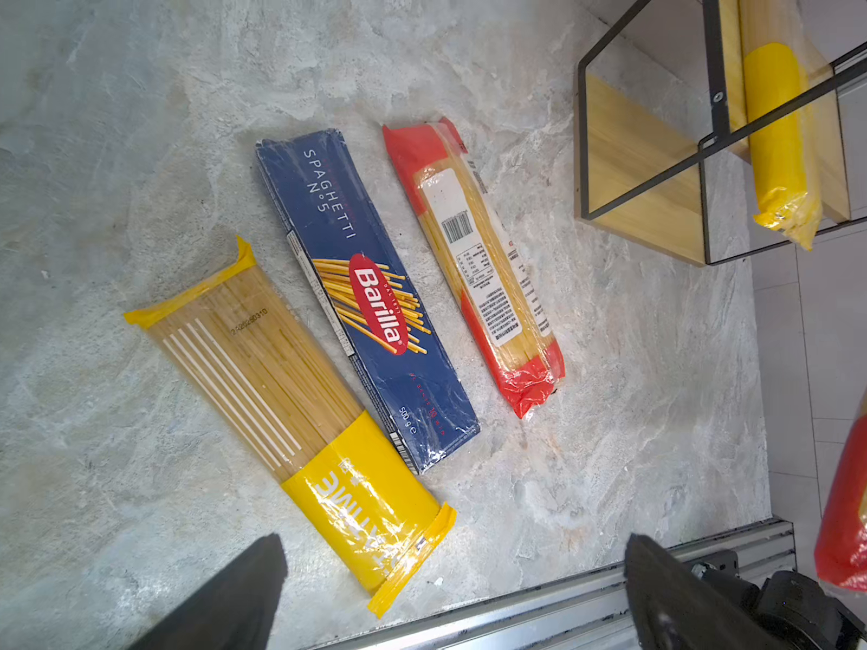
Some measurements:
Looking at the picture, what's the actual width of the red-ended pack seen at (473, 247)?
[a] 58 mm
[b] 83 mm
[b]
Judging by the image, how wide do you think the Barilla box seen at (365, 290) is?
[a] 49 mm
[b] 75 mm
[b]
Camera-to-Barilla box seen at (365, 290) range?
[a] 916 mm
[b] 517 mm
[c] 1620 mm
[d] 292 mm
[d]
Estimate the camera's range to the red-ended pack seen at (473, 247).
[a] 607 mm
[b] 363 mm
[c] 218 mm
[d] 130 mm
[b]
